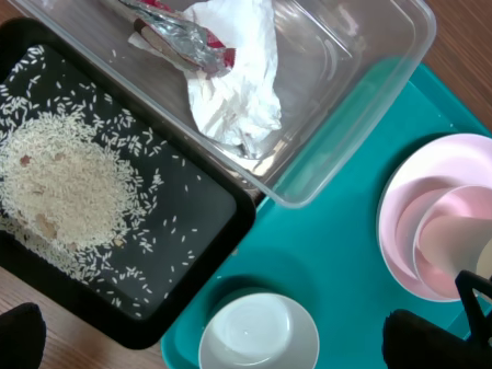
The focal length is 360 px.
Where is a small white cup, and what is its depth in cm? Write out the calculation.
Pixel: (260, 341)
Edge pixels: (201, 343), (318, 343)
Size in the image = 318 − 201 = 117 px
Physical size ≈ 11.8 cm
Depth = focal length × physical size / size in the image = 360 × 11.8 / 117 = 36.3 cm
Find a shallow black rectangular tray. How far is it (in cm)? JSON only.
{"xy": [23, 33], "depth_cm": 31.5}
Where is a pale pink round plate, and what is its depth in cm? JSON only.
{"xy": [464, 159], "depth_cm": 38.7}
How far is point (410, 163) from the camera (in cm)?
37.1
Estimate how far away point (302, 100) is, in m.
0.359
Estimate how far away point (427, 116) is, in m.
0.387
